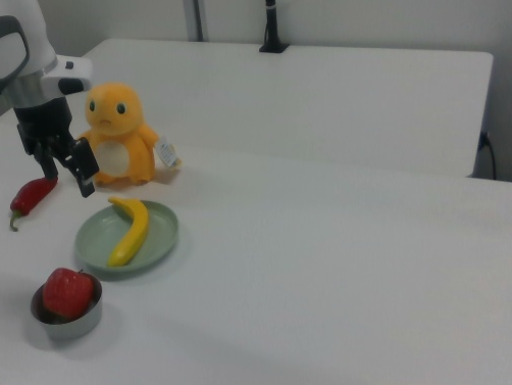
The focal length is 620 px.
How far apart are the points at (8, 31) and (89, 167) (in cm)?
24.4
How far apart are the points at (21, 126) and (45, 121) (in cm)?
4.3
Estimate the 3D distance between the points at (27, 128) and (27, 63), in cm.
10.7
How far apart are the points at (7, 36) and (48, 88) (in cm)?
11.0
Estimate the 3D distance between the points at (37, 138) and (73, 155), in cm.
5.8
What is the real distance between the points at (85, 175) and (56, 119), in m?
0.089
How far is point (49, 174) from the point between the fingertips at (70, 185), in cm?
4.5
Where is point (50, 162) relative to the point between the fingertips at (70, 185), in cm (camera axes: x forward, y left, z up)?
1.3, 3.5, 3.6
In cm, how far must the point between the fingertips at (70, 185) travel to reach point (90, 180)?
6.3
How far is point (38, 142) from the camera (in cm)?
92.2
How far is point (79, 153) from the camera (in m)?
0.882
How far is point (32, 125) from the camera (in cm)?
87.0
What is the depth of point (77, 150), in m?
0.878
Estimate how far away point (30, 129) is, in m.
0.876
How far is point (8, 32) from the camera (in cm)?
74.3
